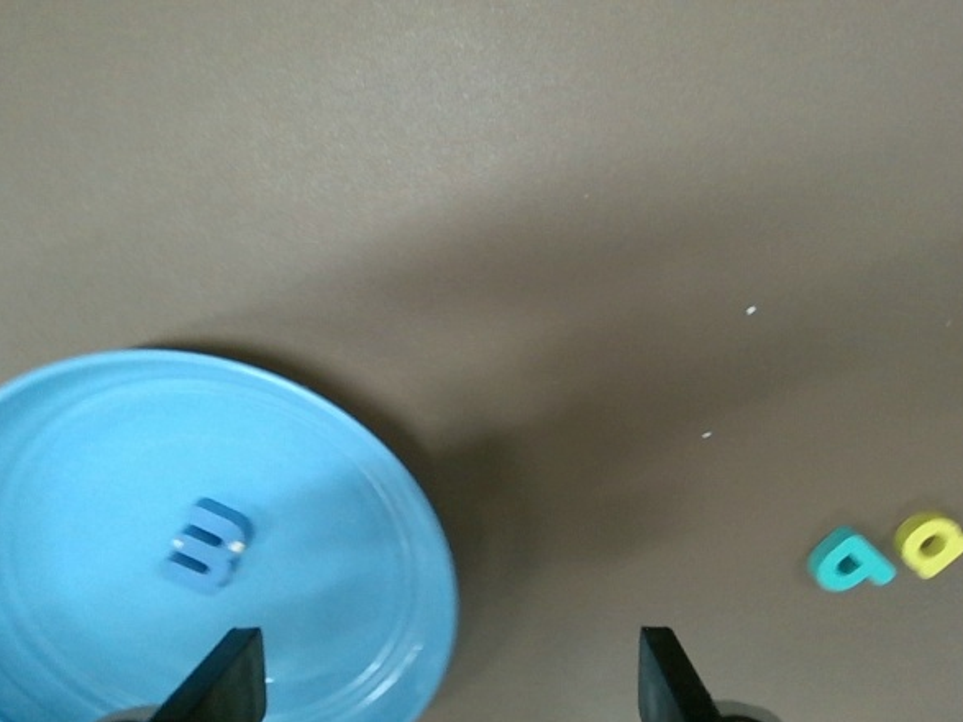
(1) Does the hand have to go higher or lower in its camera image to point at the blue plate at (92, 455)?
Solution: Up
(2) By how much, and which way, is the blue plate at (92, 455) off to the side of the gripper?
Solution: 140mm to the left
(3) What's the approach distance from the fingertips to the blue plate at (92, 455)?
Solution: Approximately 75mm
